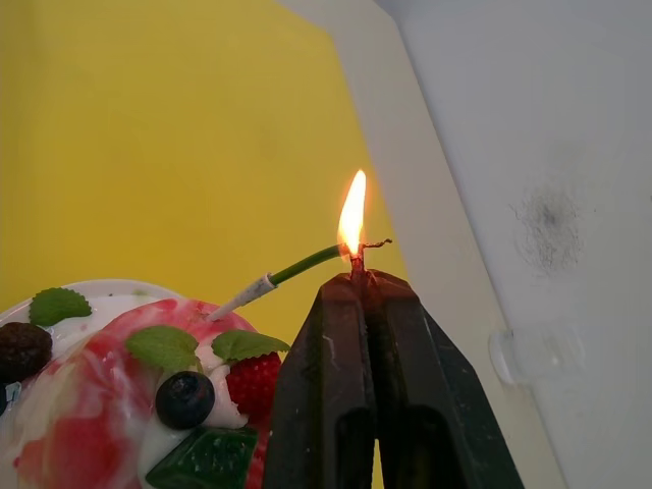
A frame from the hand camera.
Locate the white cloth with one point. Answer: I don't see a white cloth.
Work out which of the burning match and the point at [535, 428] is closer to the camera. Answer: the burning match
